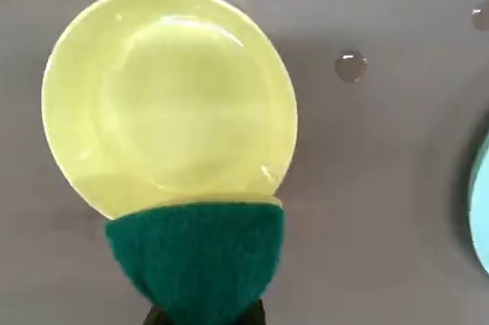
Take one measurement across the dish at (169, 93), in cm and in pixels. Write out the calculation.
Real size ≈ 11.5 cm
Edge pixels: (44, 114), (289, 77)
Size in the image = sqrt((289 - 44)^2 + (114 - 77)^2) = 248 px
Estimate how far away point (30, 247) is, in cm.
26.2
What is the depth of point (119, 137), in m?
0.216
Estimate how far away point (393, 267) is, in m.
0.261
